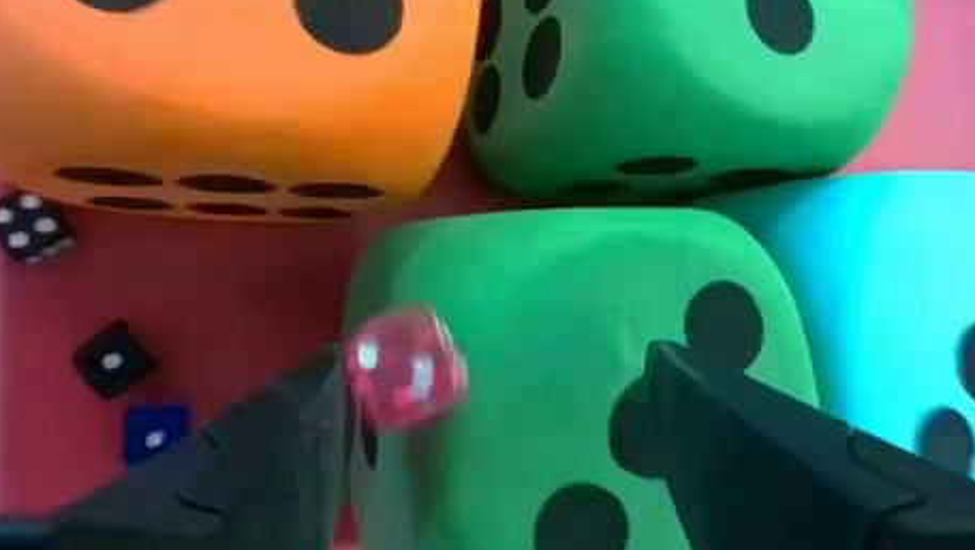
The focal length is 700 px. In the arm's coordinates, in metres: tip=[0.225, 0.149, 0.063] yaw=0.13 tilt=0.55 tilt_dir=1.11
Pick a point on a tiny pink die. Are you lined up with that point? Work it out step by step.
Tiny pink die: at (398, 369)
Spot straight below the gripper: (506, 366)
Offset right in the picture ≈ -0.018 m
Offset up in the picture ≈ 0.000 m
Picture right, in the arm's axes = (cos(yaw), sin(yaw)) = (cos(0.13), sin(0.13)) = (0.992, 0.130)
Picture up, in the arm's axes = (-sin(yaw), cos(yaw)) = (-0.130, 0.992)
Move = offset right * picture right + offset up * picture up = -0.018 * (0.992, 0.130) + 0.000 * (-0.130, 0.992) = (-0.018, -0.002) m
Target = tip + move = (0.225, 0.149) + (-0.018, -0.002) = (0.207, 0.147) m
Length of the move = sqrt((-0.018)^2 + (-0.002)^2) = 0.018 m
Lined up (within 0.02 m)? 0.018 < 0.02, so yes
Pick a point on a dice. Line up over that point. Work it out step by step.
Dice: at (608, 392)
Spot straight below the gripper: (506, 366)
Offset right in the picture ≈ 0.016 m
Offset up in the picture ≈ -0.005 m
Picture right, in the arm's axes = (cos(yaw), sin(yaw)) = (cos(0.13), sin(0.13)) = (0.992, 0.130)
Picture up, in the arm's axes = (-sin(yaw), cos(yaw)) = (-0.130, 0.992)
Move = offset right * picture right + offset up * picture up = 0.016 * (0.992, 0.130) + (-0.005) * (-0.130, 0.992) = (0.017, -0.003) m
Target = tip + move = (0.225, 0.149) + (0.017, -0.003) = (0.242, 0.146) m
Length of the move = sqrt(0.017^2 + (-0.003)^2) = 0.017 m
Lined up already (within 0.02 m)? 0.017 < 0.02, so yes
